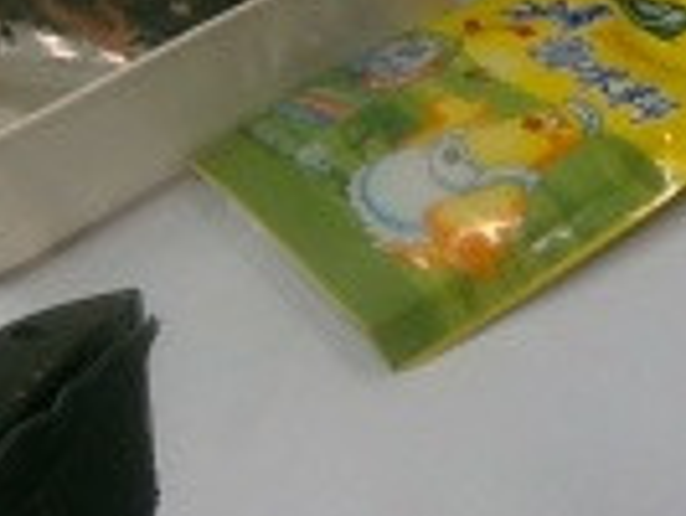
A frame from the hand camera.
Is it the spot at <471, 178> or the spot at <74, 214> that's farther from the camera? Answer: spot at <74, 214>
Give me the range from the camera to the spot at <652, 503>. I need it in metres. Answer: 0.246
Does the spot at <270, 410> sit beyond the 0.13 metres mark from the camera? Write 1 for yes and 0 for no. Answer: 1
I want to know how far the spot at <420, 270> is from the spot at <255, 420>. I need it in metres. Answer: 0.060
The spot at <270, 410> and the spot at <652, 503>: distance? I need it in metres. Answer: 0.107
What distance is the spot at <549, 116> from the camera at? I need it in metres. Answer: 0.336
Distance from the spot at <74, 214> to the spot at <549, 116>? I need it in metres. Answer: 0.159
